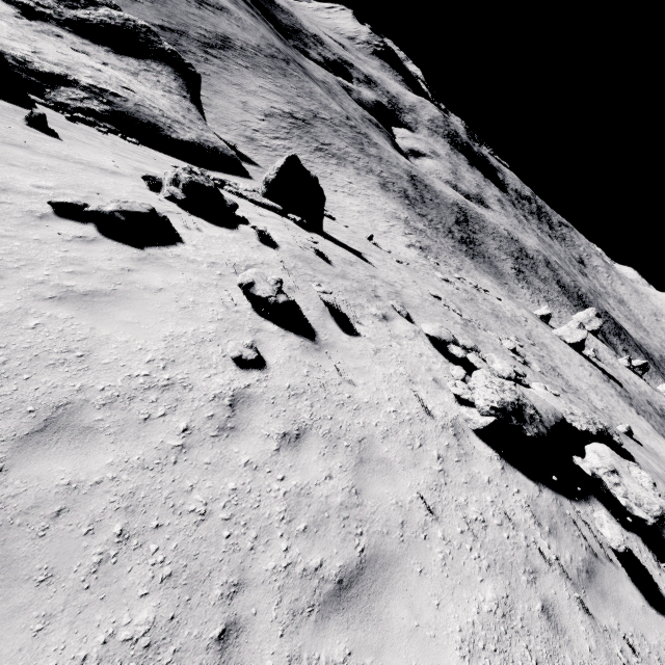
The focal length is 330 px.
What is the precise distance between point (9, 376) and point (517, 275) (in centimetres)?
8918

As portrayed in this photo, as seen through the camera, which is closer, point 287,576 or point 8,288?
point 287,576

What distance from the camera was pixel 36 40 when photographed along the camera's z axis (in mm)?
21375

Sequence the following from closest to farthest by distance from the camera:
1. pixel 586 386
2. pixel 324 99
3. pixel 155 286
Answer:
pixel 155 286, pixel 586 386, pixel 324 99

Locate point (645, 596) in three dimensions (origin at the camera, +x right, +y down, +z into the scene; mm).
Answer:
(5134, 4334, 5449)

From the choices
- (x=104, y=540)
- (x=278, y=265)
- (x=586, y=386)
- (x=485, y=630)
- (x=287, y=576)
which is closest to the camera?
(x=104, y=540)

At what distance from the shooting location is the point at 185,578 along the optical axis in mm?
3512

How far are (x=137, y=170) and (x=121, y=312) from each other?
329 inches

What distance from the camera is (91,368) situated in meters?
4.69

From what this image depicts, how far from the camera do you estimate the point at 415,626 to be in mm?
3986

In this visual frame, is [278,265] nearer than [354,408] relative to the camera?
No

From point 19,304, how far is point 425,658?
286 inches

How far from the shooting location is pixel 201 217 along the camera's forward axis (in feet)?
31.2

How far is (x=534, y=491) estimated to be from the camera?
6090 millimetres

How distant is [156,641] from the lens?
3.13 metres

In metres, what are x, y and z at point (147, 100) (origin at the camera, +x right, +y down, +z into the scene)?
(-12.55, -15.71, 22.50)

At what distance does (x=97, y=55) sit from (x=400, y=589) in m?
38.7

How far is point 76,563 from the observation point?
10.7 feet

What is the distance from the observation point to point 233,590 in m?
3.60

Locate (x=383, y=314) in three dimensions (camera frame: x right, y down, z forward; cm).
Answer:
(155, -55, 1000)

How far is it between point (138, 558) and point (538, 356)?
2374 cm

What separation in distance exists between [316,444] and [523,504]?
148 inches

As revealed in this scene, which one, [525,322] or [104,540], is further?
[525,322]
